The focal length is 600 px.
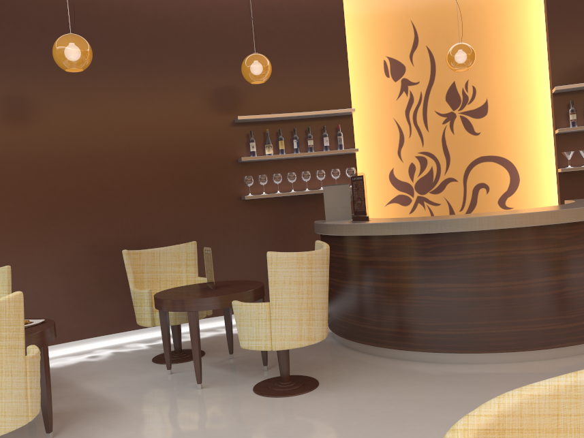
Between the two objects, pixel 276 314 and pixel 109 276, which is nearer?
pixel 276 314

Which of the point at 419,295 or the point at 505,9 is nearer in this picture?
the point at 419,295

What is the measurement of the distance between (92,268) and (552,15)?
5.60 metres

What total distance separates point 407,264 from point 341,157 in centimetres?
257

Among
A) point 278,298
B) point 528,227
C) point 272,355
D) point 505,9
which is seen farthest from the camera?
point 505,9

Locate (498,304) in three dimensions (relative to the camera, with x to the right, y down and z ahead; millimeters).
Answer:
(1507, 622, 4407)

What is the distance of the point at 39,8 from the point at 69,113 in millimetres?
1051

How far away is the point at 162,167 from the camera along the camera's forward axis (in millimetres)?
6514

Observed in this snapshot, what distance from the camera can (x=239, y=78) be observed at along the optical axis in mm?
6775

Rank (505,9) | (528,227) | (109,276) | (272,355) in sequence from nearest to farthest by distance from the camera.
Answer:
(528,227) → (272,355) → (109,276) → (505,9)

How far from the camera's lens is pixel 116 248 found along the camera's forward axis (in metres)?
6.31

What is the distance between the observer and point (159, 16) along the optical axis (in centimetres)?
650

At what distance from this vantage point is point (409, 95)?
7.60 m

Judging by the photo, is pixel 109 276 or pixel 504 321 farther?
pixel 109 276

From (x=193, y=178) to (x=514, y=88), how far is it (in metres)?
4.06

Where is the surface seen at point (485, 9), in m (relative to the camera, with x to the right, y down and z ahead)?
(2.37, -2.57, 7.40)

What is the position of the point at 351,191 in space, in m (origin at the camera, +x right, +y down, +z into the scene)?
(0.53, -0.24, 5.32)

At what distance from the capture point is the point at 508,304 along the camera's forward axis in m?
4.40

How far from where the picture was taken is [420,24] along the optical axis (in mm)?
7526

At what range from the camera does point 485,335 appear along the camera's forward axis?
175 inches

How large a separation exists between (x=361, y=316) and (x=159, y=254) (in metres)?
2.04

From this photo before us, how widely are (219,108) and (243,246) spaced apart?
156 cm

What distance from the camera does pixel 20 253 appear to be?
19.2 feet
